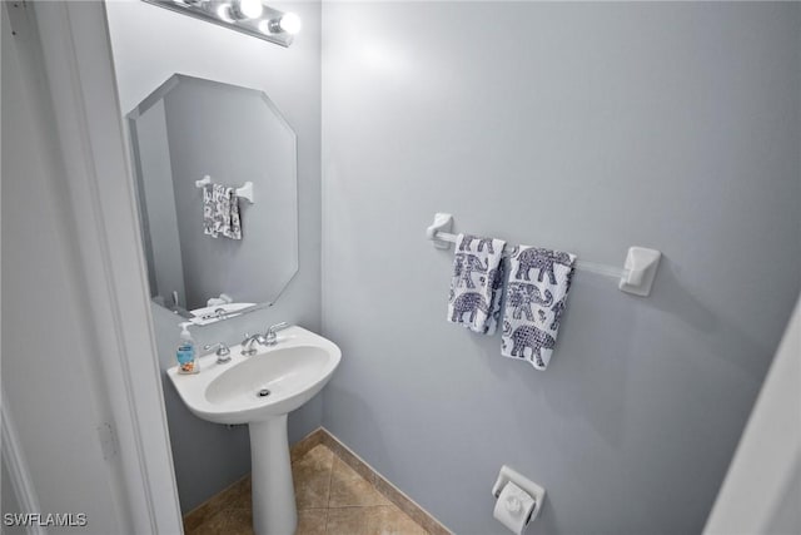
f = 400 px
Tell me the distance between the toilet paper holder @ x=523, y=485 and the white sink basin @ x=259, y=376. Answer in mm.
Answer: 936 millimeters
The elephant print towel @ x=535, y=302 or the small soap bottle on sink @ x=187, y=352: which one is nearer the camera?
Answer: The elephant print towel
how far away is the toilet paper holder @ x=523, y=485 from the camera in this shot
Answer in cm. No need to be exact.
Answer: 120 centimeters
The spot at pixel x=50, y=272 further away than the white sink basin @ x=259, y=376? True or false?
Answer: False
